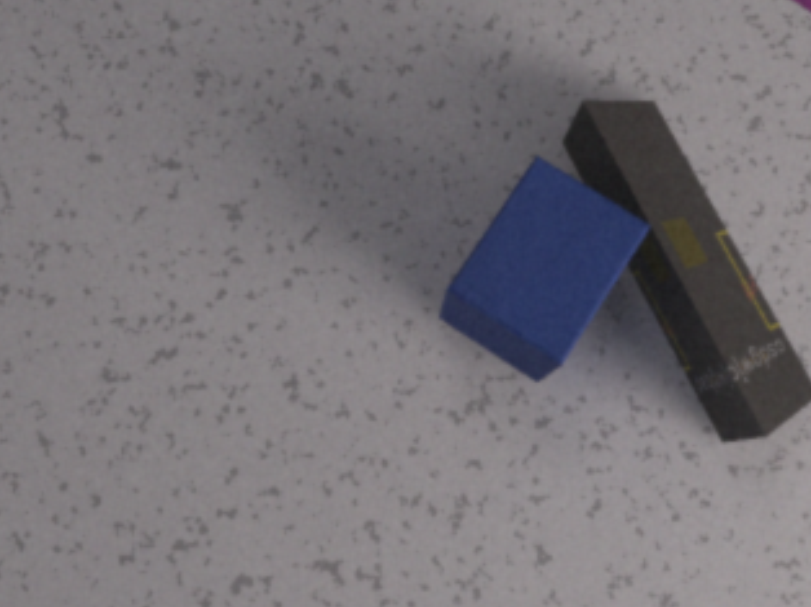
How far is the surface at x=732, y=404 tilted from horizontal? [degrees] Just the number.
89
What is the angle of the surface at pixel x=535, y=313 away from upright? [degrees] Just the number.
90
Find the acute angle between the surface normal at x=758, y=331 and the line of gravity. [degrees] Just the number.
46
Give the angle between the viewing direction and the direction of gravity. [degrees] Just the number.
11
